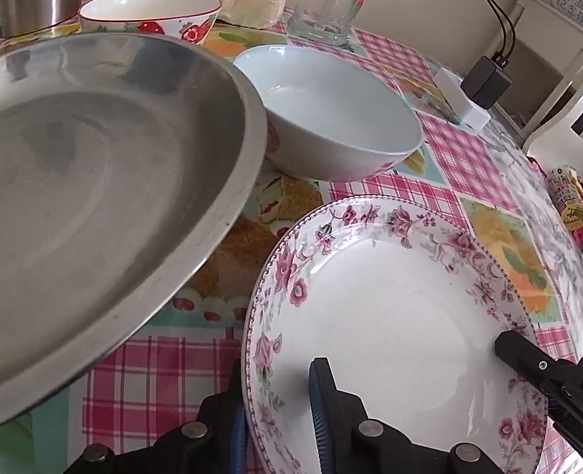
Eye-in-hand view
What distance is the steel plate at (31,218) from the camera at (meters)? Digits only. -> 0.099
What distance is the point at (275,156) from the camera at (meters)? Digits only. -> 0.157
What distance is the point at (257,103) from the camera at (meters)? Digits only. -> 0.120
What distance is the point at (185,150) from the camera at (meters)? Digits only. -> 0.134
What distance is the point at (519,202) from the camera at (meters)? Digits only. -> 0.301
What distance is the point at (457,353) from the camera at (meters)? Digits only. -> 0.158
